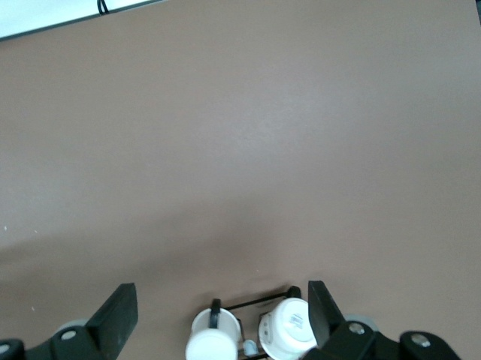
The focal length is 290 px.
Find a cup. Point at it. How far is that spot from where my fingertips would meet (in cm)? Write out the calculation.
Where the fingertips would meet: at (223, 286), depth ~ 16.4 cm
Cup: at (214, 337), depth ~ 48.9 cm
Ahead = object depth - fingertip depth = 48.9 - 16.4 = 32.5 cm
Right of the fingertips ~ -3.6 cm
Down from the fingertips ~ 20.6 cm
Total distance = sqrt(ahead**2 + right**2 + down**2) = sqrt(32.5**2 + (-3.6)**2 + 20.6**2) = 38.6 cm
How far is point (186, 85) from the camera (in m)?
0.602
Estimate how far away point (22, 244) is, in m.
0.618
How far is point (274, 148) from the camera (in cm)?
61.5
